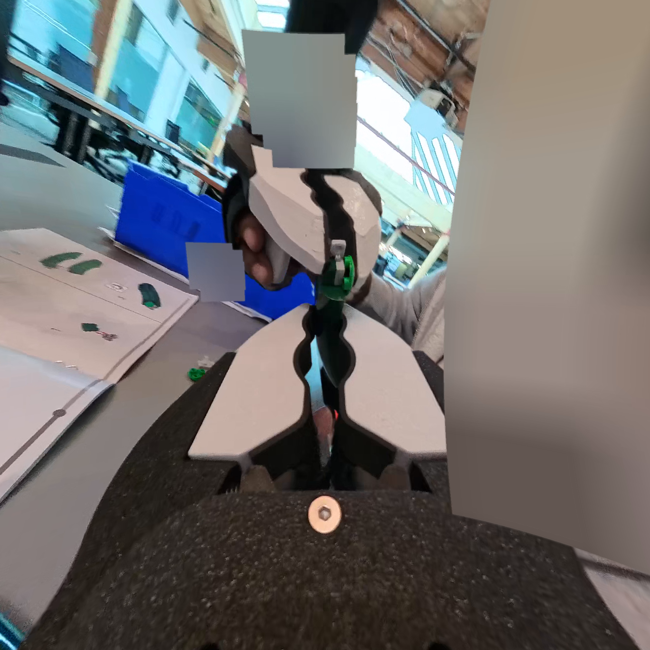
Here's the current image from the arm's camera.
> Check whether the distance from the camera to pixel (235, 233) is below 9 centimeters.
No
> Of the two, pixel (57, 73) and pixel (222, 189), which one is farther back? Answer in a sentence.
Between pixel (57, 73) and pixel (222, 189), the more distant from the lens is pixel (57, 73).
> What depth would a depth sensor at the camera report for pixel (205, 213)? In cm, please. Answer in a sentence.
The estimated depth of pixel (205, 213) from the camera is 35 centimeters.
